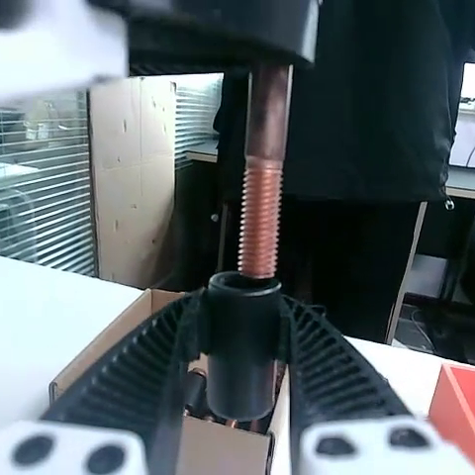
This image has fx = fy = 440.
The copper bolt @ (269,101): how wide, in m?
0.010 metres

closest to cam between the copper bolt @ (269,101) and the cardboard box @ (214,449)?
The copper bolt

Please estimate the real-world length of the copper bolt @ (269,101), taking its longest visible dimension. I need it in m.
0.059 metres

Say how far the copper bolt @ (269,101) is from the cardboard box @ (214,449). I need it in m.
0.227 metres

